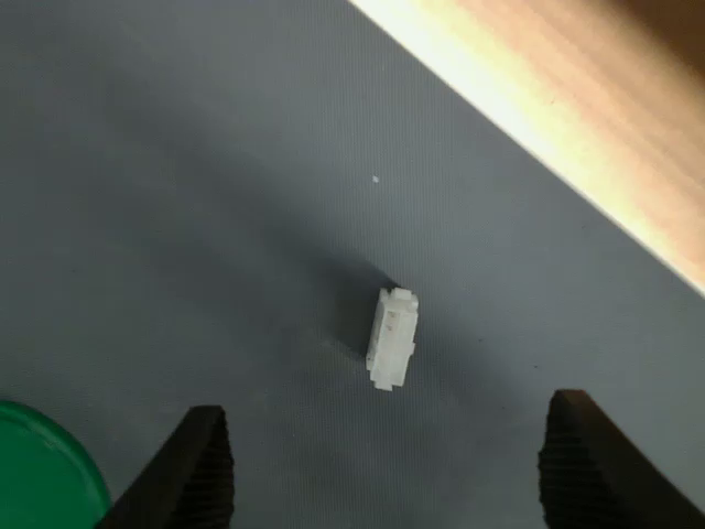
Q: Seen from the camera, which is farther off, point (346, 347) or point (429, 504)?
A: point (346, 347)
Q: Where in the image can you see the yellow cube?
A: yellow cube not visible
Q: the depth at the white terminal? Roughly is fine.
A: about 20 centimeters
